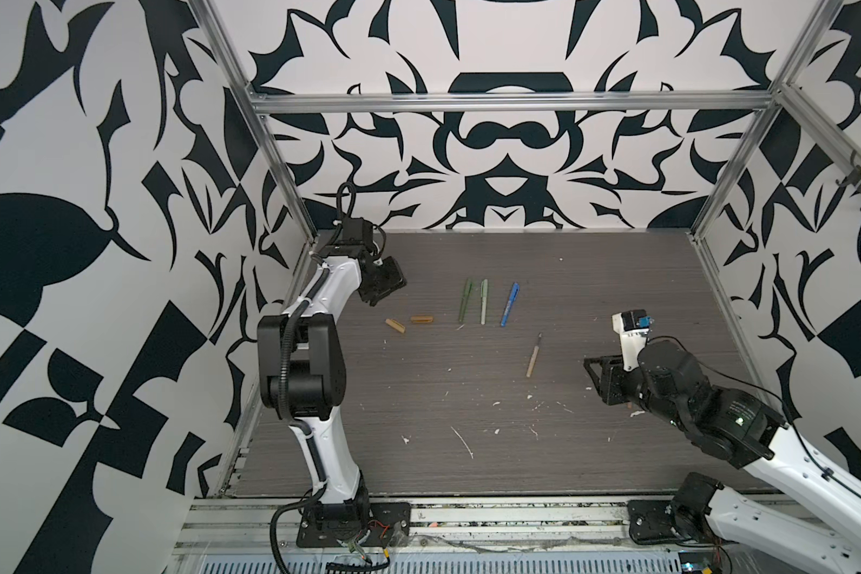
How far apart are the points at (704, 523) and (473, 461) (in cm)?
41.3
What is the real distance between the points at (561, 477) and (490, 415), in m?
0.189
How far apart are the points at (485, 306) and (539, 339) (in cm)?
16.7
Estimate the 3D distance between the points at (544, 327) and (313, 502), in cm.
61.6
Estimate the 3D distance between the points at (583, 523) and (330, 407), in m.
0.521
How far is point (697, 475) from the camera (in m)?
0.691
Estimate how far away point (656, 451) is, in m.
0.832
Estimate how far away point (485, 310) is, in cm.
105.4
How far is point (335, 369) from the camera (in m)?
0.550
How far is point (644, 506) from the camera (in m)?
0.765
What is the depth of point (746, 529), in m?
0.586
